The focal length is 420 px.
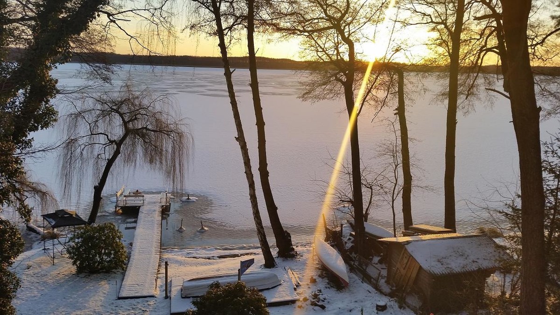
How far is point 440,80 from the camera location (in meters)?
18.8

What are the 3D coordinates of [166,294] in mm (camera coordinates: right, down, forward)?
(-2598, 3150, 9617)

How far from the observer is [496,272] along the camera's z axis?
11898 mm

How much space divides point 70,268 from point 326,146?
2332cm

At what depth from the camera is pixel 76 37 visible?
10703mm

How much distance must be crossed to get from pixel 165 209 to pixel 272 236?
514 cm

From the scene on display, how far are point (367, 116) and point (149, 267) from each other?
127 feet

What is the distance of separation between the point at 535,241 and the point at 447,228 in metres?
6.81

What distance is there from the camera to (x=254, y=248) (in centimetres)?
1590

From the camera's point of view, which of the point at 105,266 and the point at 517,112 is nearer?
the point at 517,112

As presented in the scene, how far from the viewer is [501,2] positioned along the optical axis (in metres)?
6.38

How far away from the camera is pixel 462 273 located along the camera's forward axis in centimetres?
962

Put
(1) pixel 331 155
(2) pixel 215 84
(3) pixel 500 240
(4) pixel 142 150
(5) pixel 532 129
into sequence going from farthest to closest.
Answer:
1. (2) pixel 215 84
2. (1) pixel 331 155
3. (4) pixel 142 150
4. (3) pixel 500 240
5. (5) pixel 532 129

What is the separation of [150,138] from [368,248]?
1053 centimetres

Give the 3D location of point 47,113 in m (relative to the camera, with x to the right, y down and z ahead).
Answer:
(-6.09, -1.16, 10.97)

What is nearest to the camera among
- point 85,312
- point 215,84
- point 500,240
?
point 85,312

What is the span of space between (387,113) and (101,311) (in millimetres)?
41317

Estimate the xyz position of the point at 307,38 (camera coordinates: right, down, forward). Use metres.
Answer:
(0.81, -3.53, 12.37)

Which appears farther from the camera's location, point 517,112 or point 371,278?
point 371,278

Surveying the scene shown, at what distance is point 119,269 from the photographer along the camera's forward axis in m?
11.2

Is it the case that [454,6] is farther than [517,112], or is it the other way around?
[454,6]

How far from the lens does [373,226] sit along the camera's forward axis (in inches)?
565

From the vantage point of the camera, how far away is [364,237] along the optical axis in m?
13.0
